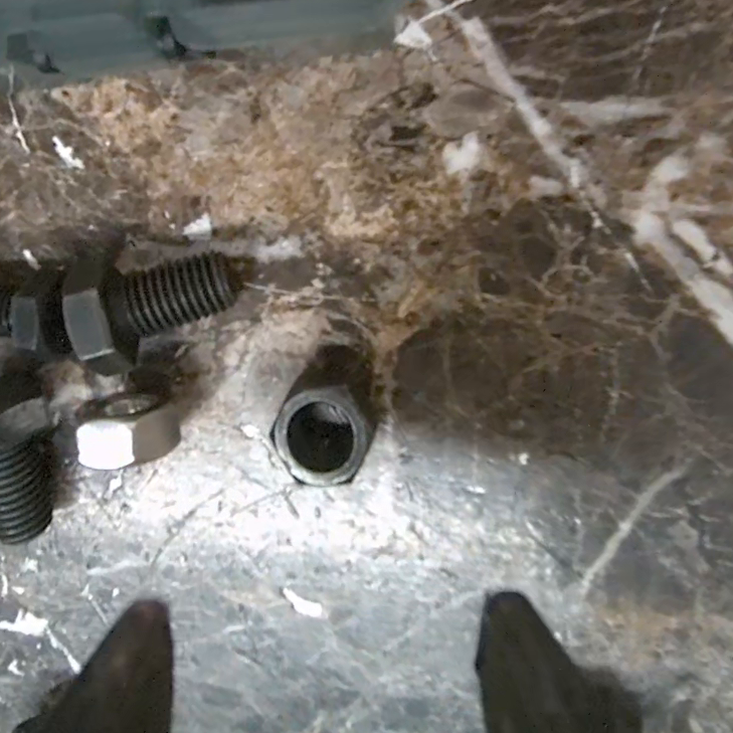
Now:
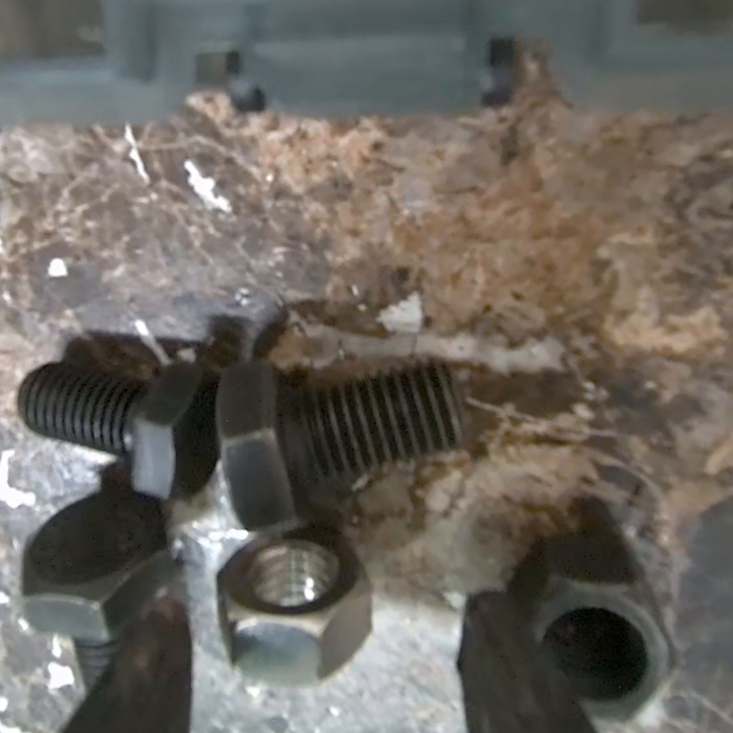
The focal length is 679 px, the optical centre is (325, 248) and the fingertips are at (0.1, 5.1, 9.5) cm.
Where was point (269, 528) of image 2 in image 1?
[114, 383]
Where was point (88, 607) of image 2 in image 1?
out of view
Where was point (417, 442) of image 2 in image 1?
[195, 301]
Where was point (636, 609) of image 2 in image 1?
[341, 401]
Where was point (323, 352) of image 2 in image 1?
[149, 260]
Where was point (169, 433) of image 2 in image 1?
[34, 305]
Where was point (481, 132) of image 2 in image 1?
[237, 103]
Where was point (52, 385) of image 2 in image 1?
out of view
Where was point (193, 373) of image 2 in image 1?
[56, 272]
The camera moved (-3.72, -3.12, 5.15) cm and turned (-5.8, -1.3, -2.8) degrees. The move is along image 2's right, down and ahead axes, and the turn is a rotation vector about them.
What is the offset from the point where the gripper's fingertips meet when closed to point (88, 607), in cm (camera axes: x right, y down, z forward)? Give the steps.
In image 1: out of view, so can't triangulate
Depth ≈ 9.8 cm
Right of the camera ≈ -3.4 cm
Down from the camera ≈ 4.9 cm
Offset = (right, down, depth) − fingertips = (-3.4, 4.9, 9.8) − (0.1, 5.1, 9.5) = (-3.5, -0.2, 0.3) cm
Would the fingertips close on that exact spot? maybe
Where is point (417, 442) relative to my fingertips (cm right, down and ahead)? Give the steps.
In image 1: (195, 301)
Lens distortion: small
Corrected for the turn = (195, 301) rotated by (5.8, 1.3, 2.8) degrees = (210, 226)
Shift in y = 226 − 442 = -216 px
Pixels from centre = 226 − 248 = -22 px
Depth = (focal length × move down − pixels from centre × move ahead) / shift = (679 × (-3.12) − (-22) × 5.15) / (-216) = (-2118.48 − (-113.3)) / (-216) = -2005.18 / (-216) = 9.3 cm
Right of the camera ≈ 1.3 cm
Down from the camera ≈ 2.5 cm
Offset = (right, down, depth) − fingertips = (1.3, 2.5, 9.3) − (0.1, 5.1, 9.5) = (1.2, -2.6, -0.2) cm
Would the fingertips close on that exact spot? no
